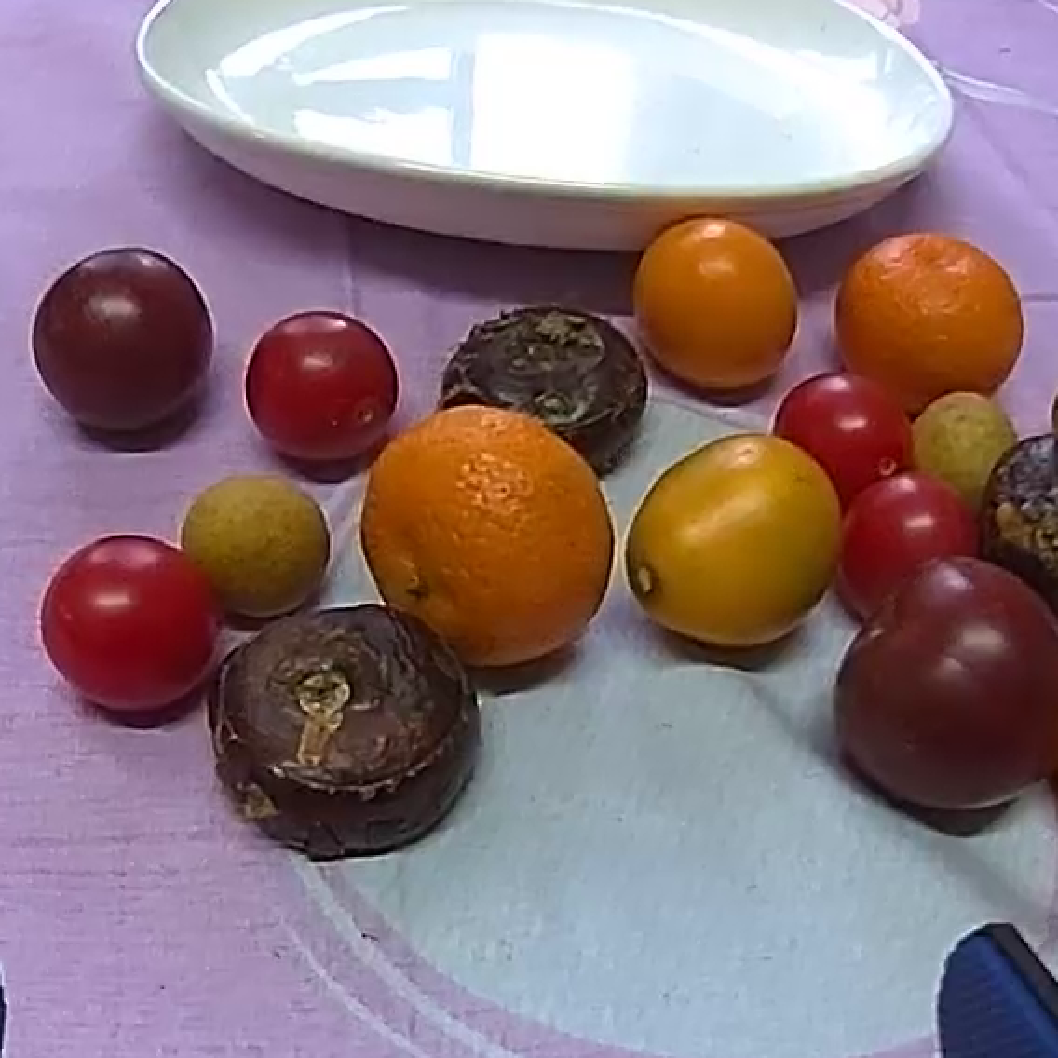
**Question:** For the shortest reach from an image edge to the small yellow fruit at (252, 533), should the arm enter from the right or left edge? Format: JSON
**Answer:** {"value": "left"}

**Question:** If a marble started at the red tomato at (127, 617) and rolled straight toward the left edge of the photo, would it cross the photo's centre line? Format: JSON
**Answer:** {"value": "no"}

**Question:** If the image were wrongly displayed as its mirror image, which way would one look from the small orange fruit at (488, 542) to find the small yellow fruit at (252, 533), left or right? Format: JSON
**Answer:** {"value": "right"}

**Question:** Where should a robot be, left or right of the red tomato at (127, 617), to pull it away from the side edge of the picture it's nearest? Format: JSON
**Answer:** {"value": "right"}

